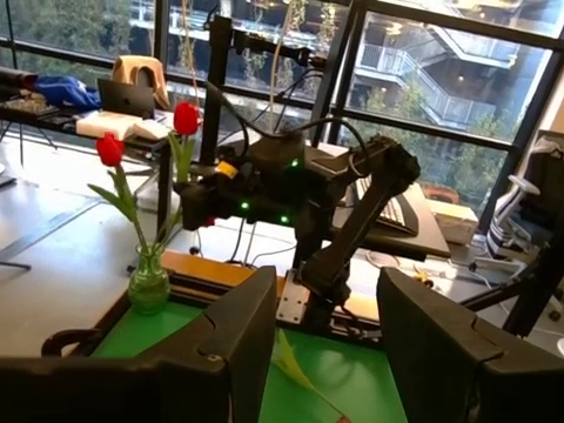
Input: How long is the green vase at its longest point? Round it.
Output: 13 cm
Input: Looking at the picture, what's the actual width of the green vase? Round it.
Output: 7 cm
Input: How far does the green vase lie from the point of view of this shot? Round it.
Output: 69 cm
